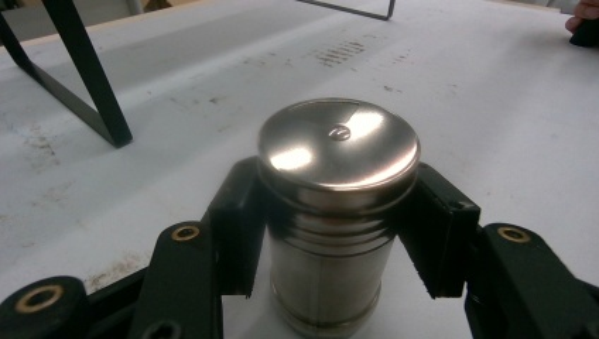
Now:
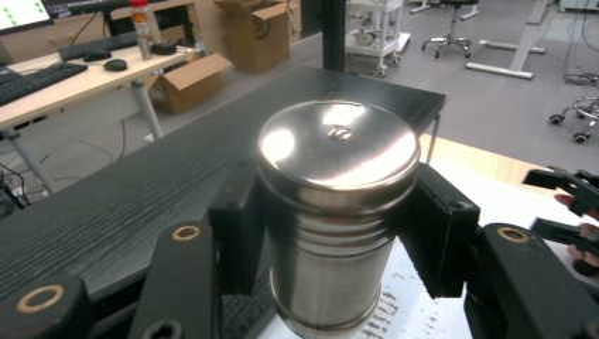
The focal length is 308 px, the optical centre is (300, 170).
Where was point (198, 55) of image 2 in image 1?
out of view
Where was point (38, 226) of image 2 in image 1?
out of view
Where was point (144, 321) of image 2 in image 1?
on the gripper
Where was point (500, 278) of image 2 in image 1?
on the gripper
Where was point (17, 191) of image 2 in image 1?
out of view
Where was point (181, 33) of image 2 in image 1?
out of view
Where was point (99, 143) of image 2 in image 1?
hidden
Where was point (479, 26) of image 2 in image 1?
out of view
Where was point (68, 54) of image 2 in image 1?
out of view
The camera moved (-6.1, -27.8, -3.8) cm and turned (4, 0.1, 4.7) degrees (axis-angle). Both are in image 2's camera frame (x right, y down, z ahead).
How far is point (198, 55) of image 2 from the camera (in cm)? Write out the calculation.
In image 1: out of view, so can't triangulate
Depth ≈ 230.2 cm
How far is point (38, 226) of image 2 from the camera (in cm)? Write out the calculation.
In image 1: out of view, so can't triangulate
Depth ≈ 21.0 cm
